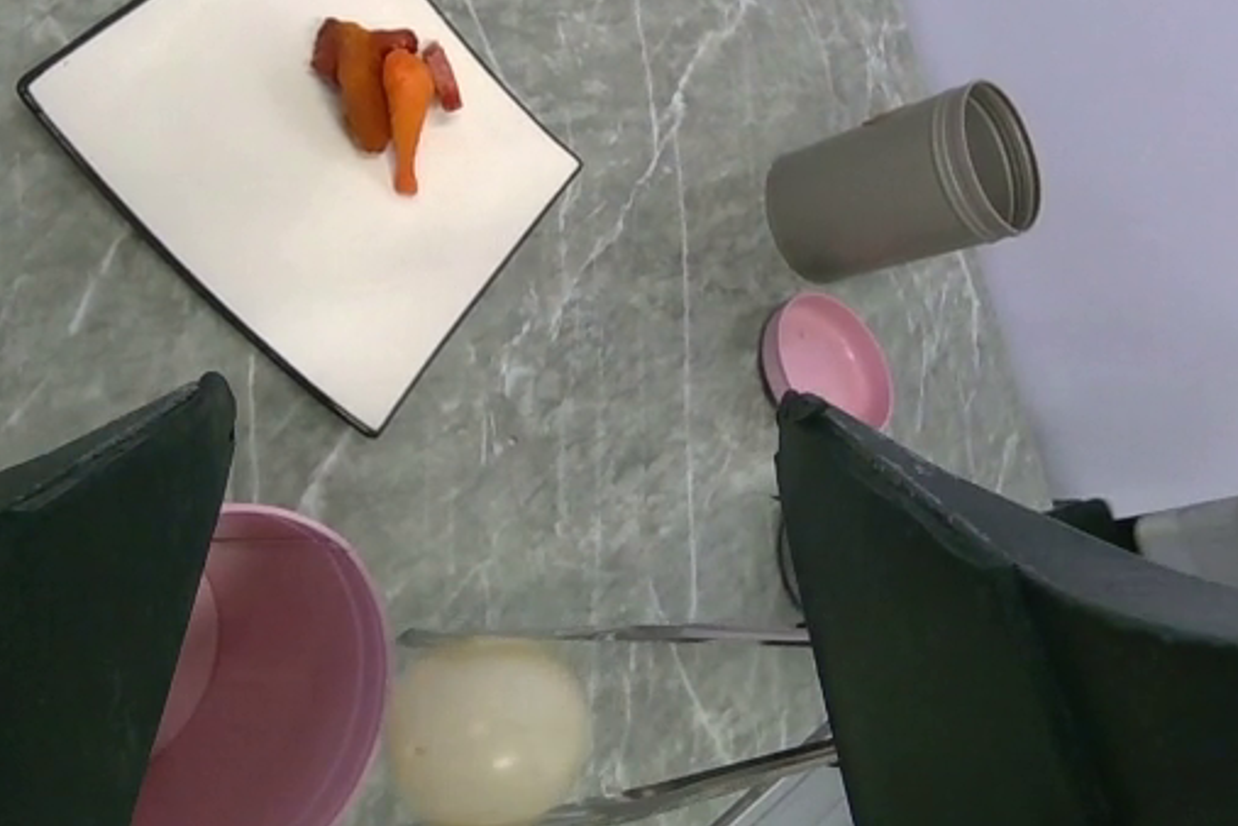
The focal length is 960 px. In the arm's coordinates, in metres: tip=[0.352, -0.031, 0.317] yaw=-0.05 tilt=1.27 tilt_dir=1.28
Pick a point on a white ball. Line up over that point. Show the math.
White ball: pixel (489, 722)
Going straight down, the gripper lands at: (66, 520)
Offset right in the image ~ 0.049 m
Offset up in the image ~ -0.055 m
Image right, in the arm's axes = (cos(yaw), sin(yaw)) = (cos(-0.05), sin(-0.05)) = (0.999, -0.050)
Image up, in the arm's axes = (-sin(yaw), cos(yaw)) = (0.050, 0.999)
Move = offset right * image right + offset up * image up = 0.049 * (0.999, -0.050) + (-0.055) * (0.050, 0.999) = (0.046, -0.057) m
Target = tip + move = (0.352, -0.031) + (0.046, -0.057) = (0.398, -0.088) m
Length of the move = sqrt(0.046**2 + (-0.057)**2) = 0.073 m
Lined up before the move (within 0.02 m)? 0.073 >= 0.02, so no
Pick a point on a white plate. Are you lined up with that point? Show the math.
White plate: pixel (186, 103)
Going straight down, the gripper lands at: (66, 520)
Offset right in the image ~ 0.020 m
Offset up in the image ~ 0.185 m
Image right, in the arm's axes = (cos(yaw), sin(yaw)) = (cos(-0.05), sin(-0.05)) = (0.999, -0.050)
Image up, in the arm's axes = (-sin(yaw), cos(yaw)) = (0.050, 0.999)
Move = offset right * image right + offset up * image up = 0.020 * (0.999, -0.050) + 0.185 * (0.050, 0.999) = (0.029, 0.184) m
Target = tip + move = (0.352, -0.031) + (0.029, 0.184) = (0.381, 0.153) m
Length of the move = sqrt(0.029**2 + 0.184**2) = 0.186 m
Lined up (within 0.02 m)? 0.186 >= 0.02, so no
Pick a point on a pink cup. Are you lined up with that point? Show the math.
Pink cup: pixel (267, 739)
Going straight down, the gripper lands at: (66, 520)
Offset right in the image ~ 0.059 m
Offset up in the image ~ -0.076 m
Image right, in the arm's axes = (cos(yaw), sin(yaw)) = (cos(-0.05), sin(-0.05)) = (0.999, -0.050)
Image up, in the arm's axes = (-sin(yaw), cos(yaw)) = (0.050, 0.999)
Move = offset right * image right + offset up * image up = 0.059 * (0.999, -0.050) + (-0.076) * (0.050, 0.999) = (0.055, -0.079) m
Target = tip + move = (0.352, -0.031) + (0.055, -0.079) = (0.407, -0.110) m
Length of the move = sqrt(0.055**2 + (-0.079)**2) = 0.096 m
Lined up (within 0.02 m)? 0.096 >= 0.02, so no
